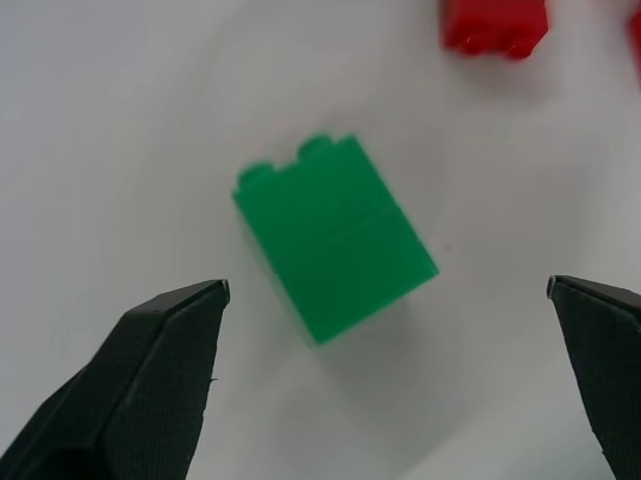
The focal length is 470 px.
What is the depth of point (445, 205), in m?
0.15
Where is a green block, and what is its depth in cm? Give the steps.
Position in the image: (346, 254)
Opposite edges: (293, 163), (379, 310)
Size in the image = √((379 - 293)² + (310 - 163)²) = 170 px
True size ≈ 4.1 cm
Distance from the camera = focal length × true size / size in the image = 470 × 4.1 / 170 = 11.3 cm
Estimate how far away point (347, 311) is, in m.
0.11
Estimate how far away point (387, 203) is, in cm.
11.5
